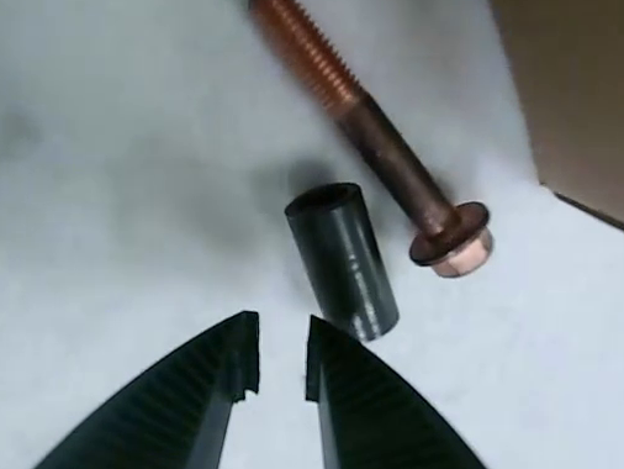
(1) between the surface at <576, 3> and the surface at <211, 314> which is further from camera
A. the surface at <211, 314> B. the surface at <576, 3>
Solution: A
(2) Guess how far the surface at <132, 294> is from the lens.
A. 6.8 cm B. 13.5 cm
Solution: B
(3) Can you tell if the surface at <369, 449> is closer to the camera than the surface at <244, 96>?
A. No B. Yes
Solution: B
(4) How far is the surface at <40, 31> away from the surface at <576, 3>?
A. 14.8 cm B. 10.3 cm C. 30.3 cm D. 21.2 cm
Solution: B
